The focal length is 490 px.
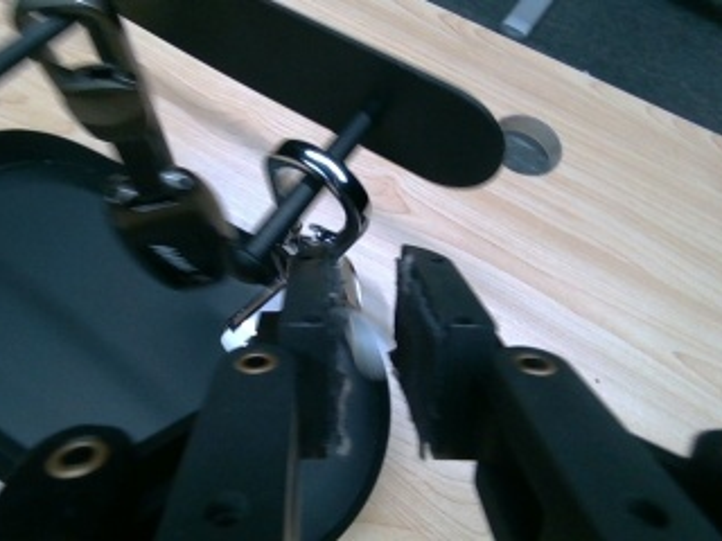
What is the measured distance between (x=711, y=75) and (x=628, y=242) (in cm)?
126.4

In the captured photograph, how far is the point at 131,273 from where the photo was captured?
0.27 m

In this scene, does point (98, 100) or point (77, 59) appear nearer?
point (98, 100)

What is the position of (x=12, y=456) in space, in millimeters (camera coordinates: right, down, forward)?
(-169, 90, 225)

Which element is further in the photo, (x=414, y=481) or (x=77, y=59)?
(x=77, y=59)

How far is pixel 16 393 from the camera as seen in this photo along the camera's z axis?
0.24 meters

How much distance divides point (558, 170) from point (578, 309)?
0.10 meters

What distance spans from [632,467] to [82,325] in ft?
0.88

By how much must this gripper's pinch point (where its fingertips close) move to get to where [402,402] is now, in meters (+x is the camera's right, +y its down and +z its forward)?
(0.021, 0.063, 0.149)

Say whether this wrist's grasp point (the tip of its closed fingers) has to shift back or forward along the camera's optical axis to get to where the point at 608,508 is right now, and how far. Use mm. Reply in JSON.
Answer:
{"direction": "back", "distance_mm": 63}

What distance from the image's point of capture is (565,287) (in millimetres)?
299

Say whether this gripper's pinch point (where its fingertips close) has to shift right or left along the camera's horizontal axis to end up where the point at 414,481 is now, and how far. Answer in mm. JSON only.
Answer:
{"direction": "right", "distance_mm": 25}

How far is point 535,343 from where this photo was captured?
0.929 feet

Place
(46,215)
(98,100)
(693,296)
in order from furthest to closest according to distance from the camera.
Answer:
(693,296)
(46,215)
(98,100)

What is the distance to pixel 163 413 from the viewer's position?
0.24 m

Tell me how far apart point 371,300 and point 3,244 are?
0.694 feet

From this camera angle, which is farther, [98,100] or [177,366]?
[177,366]

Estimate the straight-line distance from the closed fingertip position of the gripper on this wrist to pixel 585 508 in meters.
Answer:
0.07

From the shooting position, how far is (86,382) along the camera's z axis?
24.4cm

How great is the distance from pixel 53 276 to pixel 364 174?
19.2 centimetres

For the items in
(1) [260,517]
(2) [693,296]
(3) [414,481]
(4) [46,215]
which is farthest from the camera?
(2) [693,296]

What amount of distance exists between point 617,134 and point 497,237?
12.6 cm

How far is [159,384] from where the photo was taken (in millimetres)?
248

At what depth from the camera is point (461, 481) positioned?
0.821 feet

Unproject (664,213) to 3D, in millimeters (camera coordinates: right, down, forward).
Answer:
(195, -37, 329)

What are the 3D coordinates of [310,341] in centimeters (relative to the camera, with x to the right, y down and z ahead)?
(-0.7, 1.0, 7.0)

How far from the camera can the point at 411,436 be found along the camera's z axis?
0.837 feet
